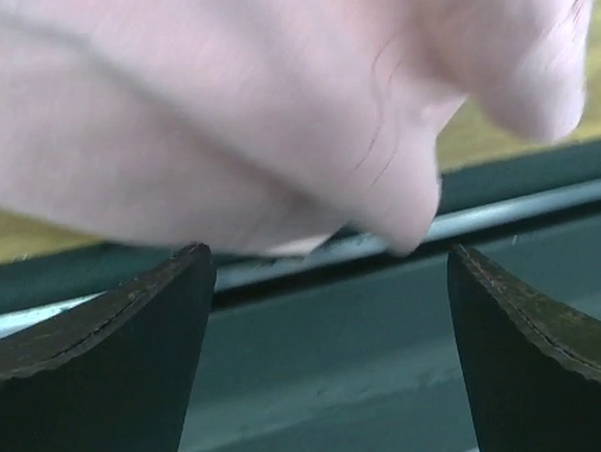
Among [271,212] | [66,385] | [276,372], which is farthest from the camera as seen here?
[276,372]

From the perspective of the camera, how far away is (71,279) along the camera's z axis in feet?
0.488

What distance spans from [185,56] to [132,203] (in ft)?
0.139

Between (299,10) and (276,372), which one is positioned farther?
(276,372)

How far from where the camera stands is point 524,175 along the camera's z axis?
161 mm

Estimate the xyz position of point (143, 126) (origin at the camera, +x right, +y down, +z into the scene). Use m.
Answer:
(-0.035, -0.023, 0.127)

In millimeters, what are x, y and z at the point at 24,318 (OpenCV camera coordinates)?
(-73, 24, 154)

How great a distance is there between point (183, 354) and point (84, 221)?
40 mm

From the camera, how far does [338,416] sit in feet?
0.693

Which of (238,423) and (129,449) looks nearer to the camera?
(129,449)

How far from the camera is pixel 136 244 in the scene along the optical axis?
147mm

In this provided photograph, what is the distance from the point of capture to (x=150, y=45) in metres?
0.111

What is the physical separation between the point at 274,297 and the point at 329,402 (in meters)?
0.059

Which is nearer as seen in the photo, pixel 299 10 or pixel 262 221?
pixel 299 10

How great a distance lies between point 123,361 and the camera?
0.101 metres

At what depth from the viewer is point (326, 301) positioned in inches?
6.85

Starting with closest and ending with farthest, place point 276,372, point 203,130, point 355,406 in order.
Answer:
point 203,130, point 276,372, point 355,406

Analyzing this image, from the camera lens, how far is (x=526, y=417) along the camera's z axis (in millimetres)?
90

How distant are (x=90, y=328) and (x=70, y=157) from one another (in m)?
0.049

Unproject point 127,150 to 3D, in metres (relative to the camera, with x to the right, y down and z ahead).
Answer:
(-0.040, -0.018, 0.129)

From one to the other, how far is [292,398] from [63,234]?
0.327 feet

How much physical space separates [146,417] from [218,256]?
5.3 cm

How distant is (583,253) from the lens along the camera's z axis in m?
0.188
